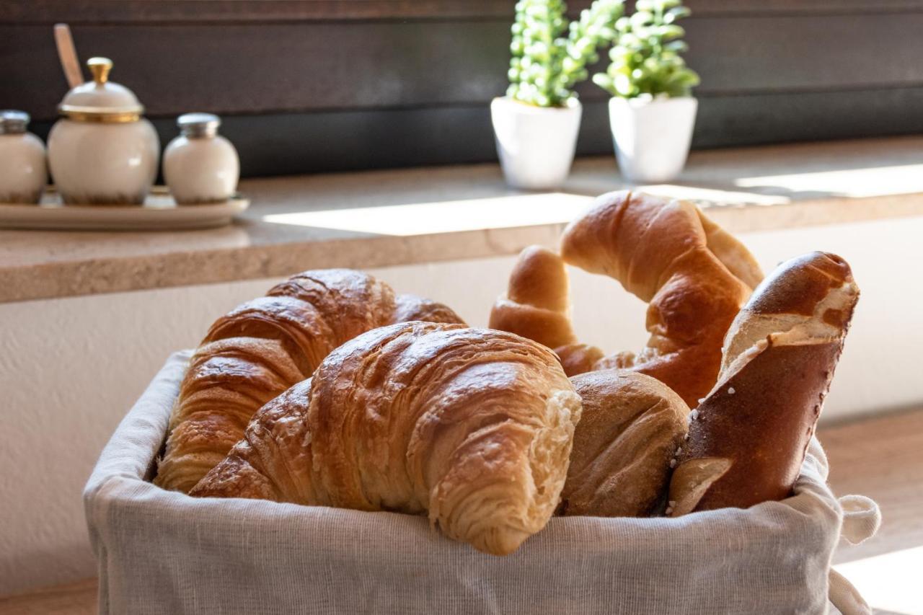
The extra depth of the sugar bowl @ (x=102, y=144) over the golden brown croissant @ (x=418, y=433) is 42.7 cm.
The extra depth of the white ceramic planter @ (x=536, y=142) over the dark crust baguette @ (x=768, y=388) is 59.0 cm.
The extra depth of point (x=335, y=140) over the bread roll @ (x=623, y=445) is 64.9 cm.
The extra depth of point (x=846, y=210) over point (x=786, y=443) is 54.0 cm.
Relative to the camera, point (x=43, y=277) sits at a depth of 90.4 cm.
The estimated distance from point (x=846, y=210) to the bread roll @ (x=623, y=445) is 58.3 cm.
